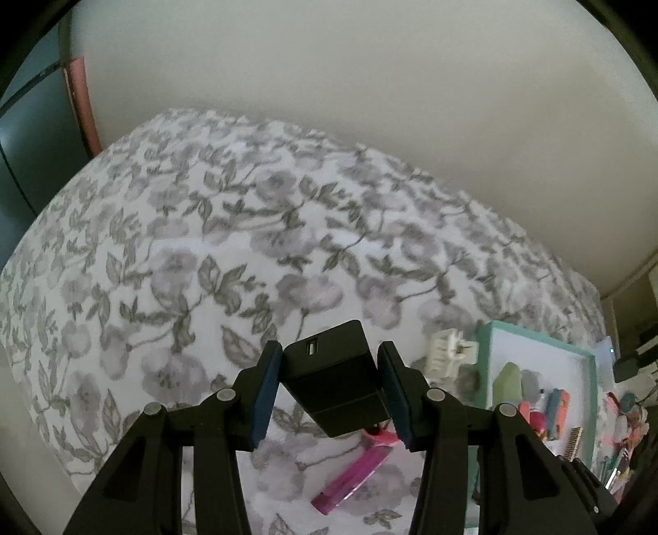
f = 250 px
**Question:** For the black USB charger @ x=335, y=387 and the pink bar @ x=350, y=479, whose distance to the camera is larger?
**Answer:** The pink bar.

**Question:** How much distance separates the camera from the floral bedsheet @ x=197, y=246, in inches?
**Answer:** 10.7 inches.

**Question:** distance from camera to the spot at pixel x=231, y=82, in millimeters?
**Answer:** 423 millimeters.

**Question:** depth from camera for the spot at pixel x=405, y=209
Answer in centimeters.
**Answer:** 35.2 centimeters.

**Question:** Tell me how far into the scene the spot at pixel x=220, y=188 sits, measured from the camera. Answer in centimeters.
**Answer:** 33.0 centimeters.

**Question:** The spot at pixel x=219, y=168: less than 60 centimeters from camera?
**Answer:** Yes.

